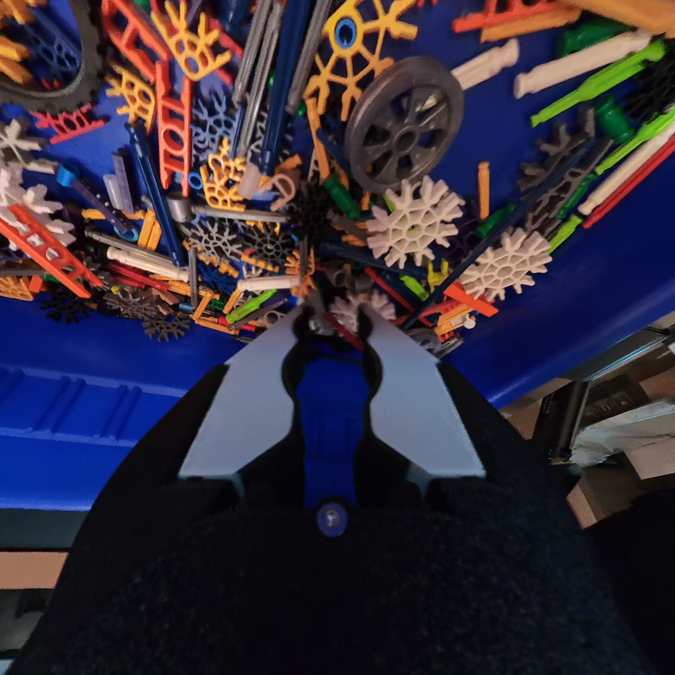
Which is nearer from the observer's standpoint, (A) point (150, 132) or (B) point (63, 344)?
(A) point (150, 132)

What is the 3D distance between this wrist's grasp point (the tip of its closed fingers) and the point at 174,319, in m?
0.092

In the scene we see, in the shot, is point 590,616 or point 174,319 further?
point 174,319

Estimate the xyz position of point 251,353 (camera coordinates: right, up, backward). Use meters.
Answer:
(-0.030, -0.005, -0.099)

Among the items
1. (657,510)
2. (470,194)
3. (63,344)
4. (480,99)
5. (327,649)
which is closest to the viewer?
(327,649)

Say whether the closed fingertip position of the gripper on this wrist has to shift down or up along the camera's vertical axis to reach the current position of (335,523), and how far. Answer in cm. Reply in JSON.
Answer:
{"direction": "down", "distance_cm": 4.9}

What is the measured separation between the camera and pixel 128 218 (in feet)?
0.396

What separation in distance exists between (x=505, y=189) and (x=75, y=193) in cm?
17.5

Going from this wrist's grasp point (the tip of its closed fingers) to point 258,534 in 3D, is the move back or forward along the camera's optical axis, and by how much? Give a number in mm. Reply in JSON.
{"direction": "back", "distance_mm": 103}

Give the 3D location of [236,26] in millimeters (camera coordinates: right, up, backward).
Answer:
(-26, 81, -74)

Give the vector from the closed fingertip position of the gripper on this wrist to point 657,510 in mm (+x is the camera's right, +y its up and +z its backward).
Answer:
(283, -169, -99)

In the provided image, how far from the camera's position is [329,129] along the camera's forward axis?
0.311ft

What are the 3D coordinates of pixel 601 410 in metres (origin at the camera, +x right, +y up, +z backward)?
(1.444, -0.397, -1.549)

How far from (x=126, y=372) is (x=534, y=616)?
0.169 meters

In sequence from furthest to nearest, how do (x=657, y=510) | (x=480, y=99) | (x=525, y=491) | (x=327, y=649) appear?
(x=657, y=510), (x=480, y=99), (x=525, y=491), (x=327, y=649)

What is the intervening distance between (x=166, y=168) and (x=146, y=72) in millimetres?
27

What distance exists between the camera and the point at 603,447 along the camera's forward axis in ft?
6.002

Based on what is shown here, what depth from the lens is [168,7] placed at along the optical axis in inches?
2.80

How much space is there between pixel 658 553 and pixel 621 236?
11.18 inches

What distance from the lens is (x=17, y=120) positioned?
93 millimetres

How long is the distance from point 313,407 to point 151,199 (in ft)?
0.401

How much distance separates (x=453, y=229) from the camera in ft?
0.383

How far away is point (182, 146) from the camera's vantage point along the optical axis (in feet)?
0.331

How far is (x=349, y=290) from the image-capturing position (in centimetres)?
14.2

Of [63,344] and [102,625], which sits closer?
[102,625]

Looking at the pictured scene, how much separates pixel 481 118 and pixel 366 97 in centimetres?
4.4

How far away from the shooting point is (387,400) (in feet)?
0.264
